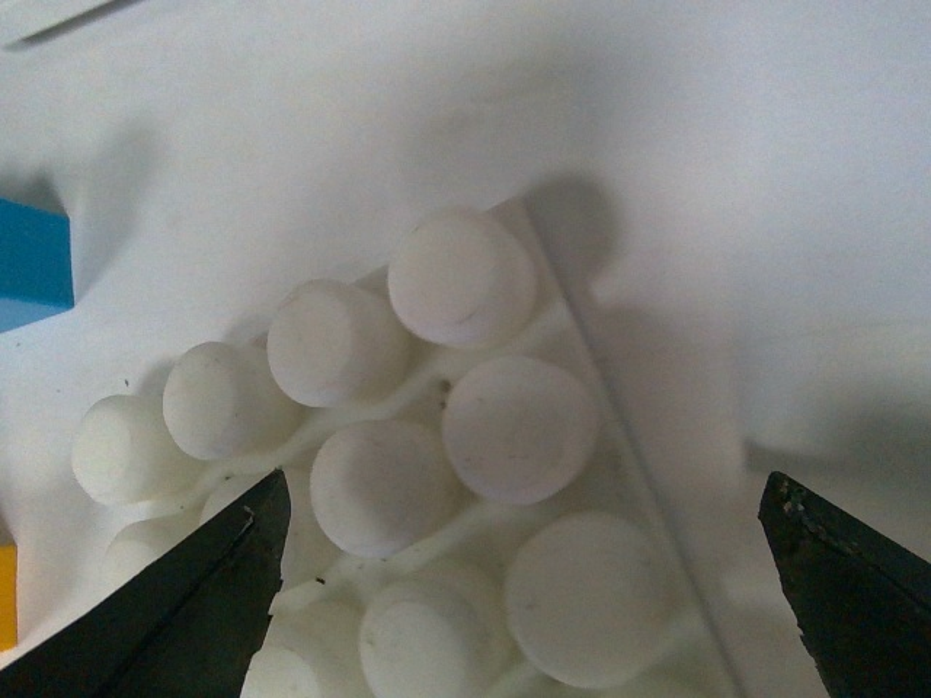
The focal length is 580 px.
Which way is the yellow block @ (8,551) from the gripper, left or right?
Pretty sure it's left.
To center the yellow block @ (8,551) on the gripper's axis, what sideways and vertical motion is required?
You'd move 16.4 centimetres left and 8.6 centimetres down.
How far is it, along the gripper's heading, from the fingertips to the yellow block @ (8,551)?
Around 5.9 centimetres to go.
